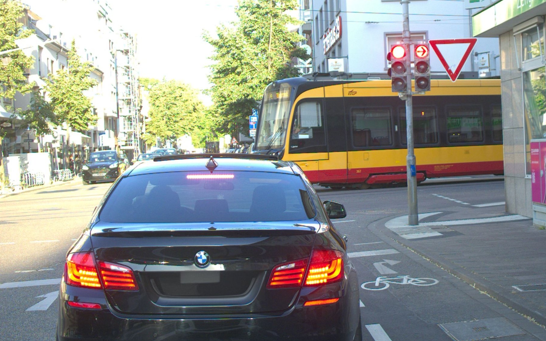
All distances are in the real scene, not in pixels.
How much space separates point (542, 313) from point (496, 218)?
10.3 metres

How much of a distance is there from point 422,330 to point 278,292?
3240 millimetres

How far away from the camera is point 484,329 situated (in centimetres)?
830

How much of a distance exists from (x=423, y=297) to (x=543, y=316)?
1.94 metres

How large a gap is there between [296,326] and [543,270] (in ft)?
20.6

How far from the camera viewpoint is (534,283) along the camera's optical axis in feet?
33.4

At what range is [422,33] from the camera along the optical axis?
1848 inches

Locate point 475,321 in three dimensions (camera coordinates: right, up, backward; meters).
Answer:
(1.71, -1.26, -8.71)

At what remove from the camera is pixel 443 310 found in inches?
365

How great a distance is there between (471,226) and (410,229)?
1023 mm

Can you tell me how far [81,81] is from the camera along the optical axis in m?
66.9

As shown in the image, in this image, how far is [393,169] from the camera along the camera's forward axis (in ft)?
102

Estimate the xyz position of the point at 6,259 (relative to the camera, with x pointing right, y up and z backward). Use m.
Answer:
(-3.74, -1.25, -14.52)

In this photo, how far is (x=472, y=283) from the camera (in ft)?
35.5

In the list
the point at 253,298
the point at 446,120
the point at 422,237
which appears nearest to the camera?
the point at 253,298

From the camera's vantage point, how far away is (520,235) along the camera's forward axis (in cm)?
1533

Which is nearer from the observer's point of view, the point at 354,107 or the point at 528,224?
the point at 528,224

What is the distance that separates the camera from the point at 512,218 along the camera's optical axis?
18127 mm

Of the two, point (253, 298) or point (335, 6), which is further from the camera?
point (335, 6)

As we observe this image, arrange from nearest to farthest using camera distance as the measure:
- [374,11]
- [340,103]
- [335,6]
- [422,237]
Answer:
[422,237]
[340,103]
[374,11]
[335,6]

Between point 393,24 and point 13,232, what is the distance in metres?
30.7

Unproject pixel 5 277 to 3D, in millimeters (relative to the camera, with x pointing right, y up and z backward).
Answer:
(-3256, -1296, -12584)

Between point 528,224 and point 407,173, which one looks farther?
point 407,173
